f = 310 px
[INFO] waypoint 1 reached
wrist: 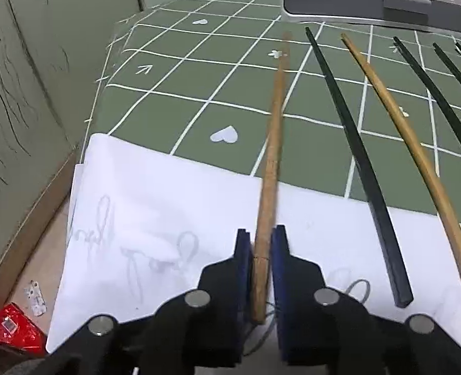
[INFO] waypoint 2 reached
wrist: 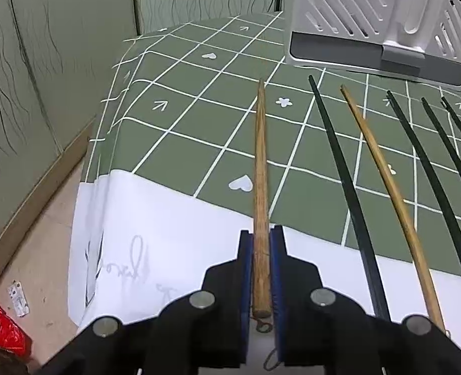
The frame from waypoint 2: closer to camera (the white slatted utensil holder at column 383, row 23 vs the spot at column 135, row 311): the spot at column 135, row 311
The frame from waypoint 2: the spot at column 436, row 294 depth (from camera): 5.8 in
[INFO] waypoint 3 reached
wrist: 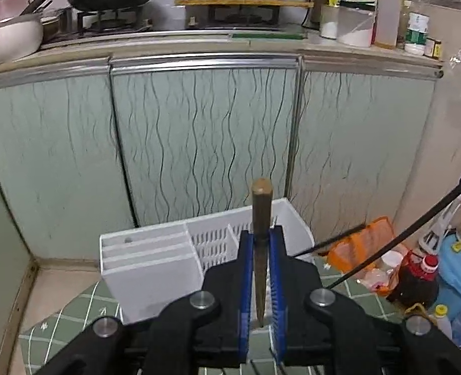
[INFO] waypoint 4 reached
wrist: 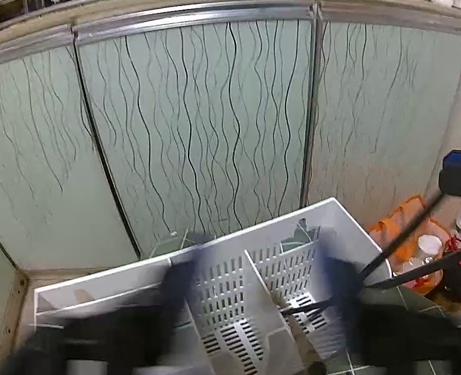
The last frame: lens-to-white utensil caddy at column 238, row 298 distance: 10.5 in
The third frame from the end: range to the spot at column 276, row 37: 14.0 in
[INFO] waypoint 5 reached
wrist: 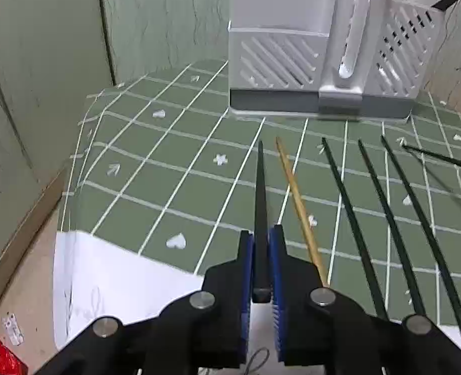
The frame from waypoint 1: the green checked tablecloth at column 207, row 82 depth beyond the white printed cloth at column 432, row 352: 6.2 in
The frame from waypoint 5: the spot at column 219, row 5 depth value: 28.0 in
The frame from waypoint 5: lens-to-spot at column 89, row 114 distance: 14.7 in
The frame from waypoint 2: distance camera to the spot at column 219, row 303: 3.2 in
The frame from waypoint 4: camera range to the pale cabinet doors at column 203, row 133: 24.1 in
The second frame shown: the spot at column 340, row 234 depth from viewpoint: 7.0 in
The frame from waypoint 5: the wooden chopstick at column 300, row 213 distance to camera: 10.0 in
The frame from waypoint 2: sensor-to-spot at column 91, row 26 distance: 26.7 in
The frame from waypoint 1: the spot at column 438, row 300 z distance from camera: 3.9 in
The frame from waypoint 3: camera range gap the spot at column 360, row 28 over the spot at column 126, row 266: 14.4 in
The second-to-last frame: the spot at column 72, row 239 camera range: 29.5 in
